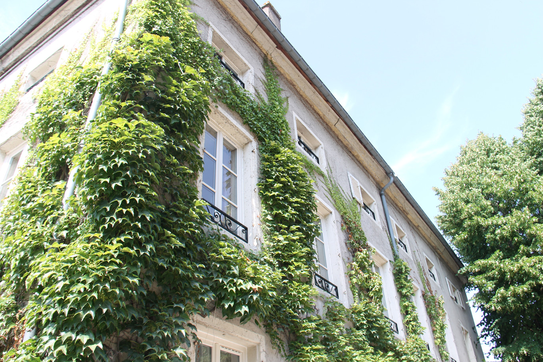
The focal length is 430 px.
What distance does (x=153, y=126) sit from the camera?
15.0 feet

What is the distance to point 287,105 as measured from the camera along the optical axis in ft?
30.7

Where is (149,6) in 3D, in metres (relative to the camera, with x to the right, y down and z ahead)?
(-1.76, -2.52, 6.20)

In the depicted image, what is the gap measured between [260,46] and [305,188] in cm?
387

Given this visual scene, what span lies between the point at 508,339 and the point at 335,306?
1072cm

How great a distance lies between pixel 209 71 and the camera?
6816mm

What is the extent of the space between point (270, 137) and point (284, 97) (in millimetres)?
2147

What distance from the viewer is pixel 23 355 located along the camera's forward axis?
11.1 ft

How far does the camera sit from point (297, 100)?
10125 mm

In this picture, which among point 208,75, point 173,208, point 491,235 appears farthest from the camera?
point 491,235

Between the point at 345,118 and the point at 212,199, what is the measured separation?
6.39 metres

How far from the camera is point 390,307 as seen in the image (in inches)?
392

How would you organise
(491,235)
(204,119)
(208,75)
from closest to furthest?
(204,119), (208,75), (491,235)

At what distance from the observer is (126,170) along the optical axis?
419 cm

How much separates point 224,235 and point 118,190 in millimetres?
1635

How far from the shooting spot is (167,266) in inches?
167

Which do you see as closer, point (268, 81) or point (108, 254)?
point (108, 254)

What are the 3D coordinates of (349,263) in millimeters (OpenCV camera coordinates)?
(1520, 1614, 8430)

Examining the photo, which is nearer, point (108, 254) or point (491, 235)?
point (108, 254)

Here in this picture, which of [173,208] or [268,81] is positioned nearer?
[173,208]

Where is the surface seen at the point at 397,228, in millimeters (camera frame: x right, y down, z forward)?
(3913, 1473, 13359)

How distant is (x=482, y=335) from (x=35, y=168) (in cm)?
1551

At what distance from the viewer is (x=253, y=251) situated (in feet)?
19.6
